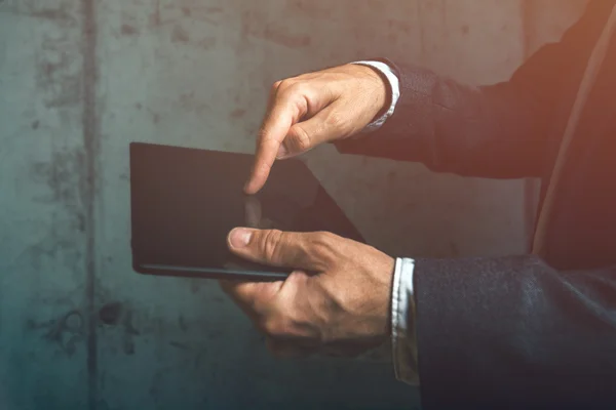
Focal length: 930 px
Is the white shirt cuff at pixel x=403, y=323 at less than 1 meter from the camera?

yes

I want to know how far the digital tablet is from the camera.

I'd estimate 0.778 meters.

Check: the spot at x=20, y=222 nearer than 0.66 meters to camera?

no

I want to know how far the spot at x=416, y=330 is from the camera.

The depth is 0.667 meters.

Give the depth of the spot at x=536, y=145 relative to the camera.

I'd say 1.013 meters.

Estimate the camera's range to the spot at x=590, y=205.

Close to 0.812 meters.

